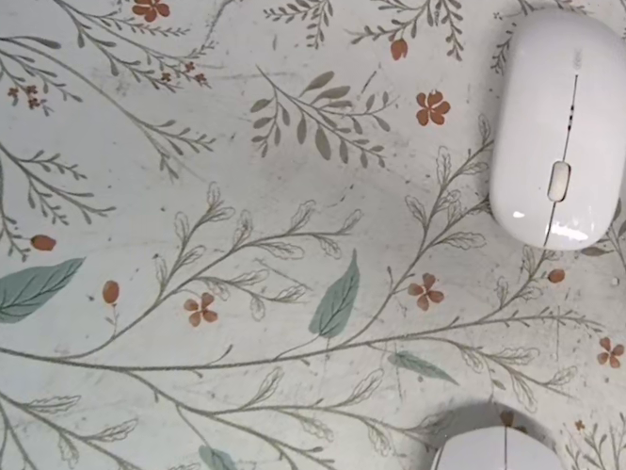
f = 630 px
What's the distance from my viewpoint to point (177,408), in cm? Estimated at 25.8 cm.
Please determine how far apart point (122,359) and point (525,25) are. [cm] About 20.7 cm apart.
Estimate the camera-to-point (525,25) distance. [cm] Around 26.9 cm.
